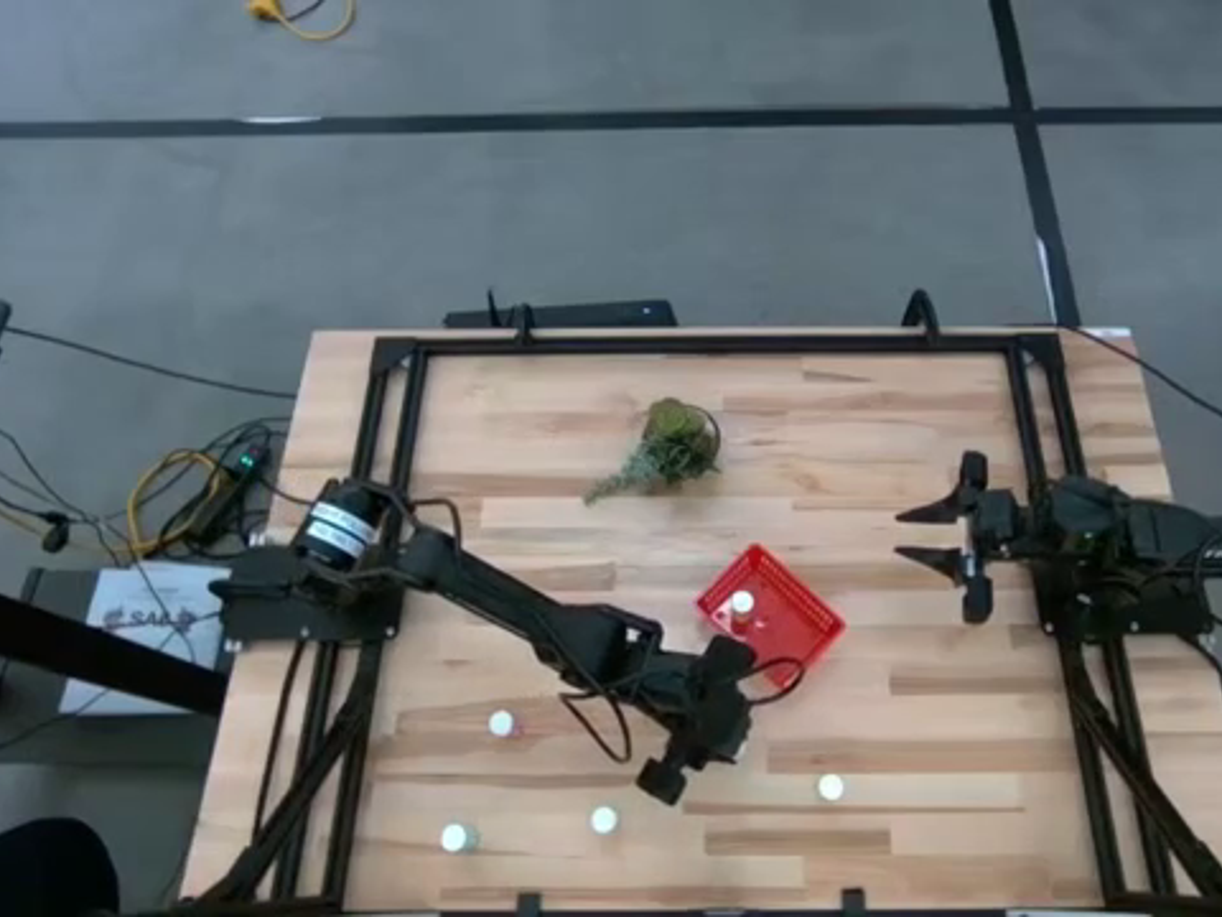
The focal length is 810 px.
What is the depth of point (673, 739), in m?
0.86
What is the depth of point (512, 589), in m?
0.72
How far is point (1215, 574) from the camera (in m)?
0.90
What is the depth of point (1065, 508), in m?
0.80
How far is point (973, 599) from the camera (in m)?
0.85
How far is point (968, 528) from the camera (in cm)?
90.7
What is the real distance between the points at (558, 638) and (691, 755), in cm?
21.3
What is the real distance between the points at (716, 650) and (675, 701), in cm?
16.2
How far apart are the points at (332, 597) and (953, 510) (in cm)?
69.6
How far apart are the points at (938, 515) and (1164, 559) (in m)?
0.23
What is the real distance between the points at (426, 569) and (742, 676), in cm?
36.9
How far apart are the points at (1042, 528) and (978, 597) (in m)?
0.10
